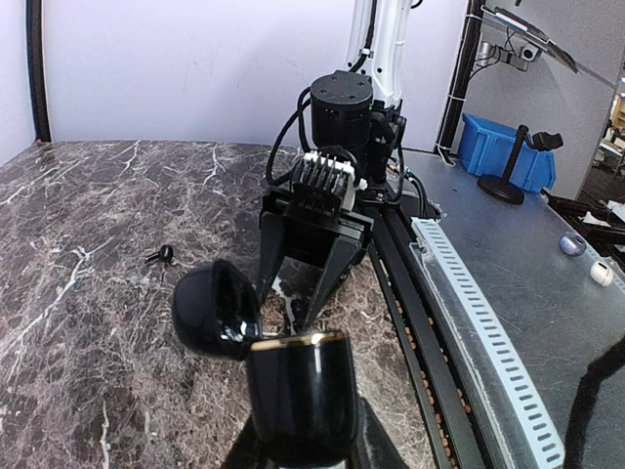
Prompt: What's the camera depth reading for point column 416, row 207? Tell me briefly.
Response: Depth: 20.3 inches.

Prompt: Need to know how much deeper point column 72, row 29 is than point column 351, row 331. Tell me briefly.
Response: Around 9.8 inches, I think.

Prompt: how much further back is point column 507, row 106 compared to point column 525, row 278
Tell me briefly.
Response: By about 19.7 inches.

Prompt: So how far is point column 525, row 278 from point column 49, row 85? Tell me briefly.
Response: roughly 41.3 inches

Prompt: What distance separates point column 49, row 85 from the camera? Tell me briefly.
Response: Looks like 23.8 inches.

Prompt: Please report the distance between the lens and point column 114, row 347. Tell me briefly.
Response: Roughly 9.4 inches.

Prompt: Determine the distance from point column 114, row 347 to point column 416, row 207. Answer in a sentence.
Response: My estimate is 18.0 inches.

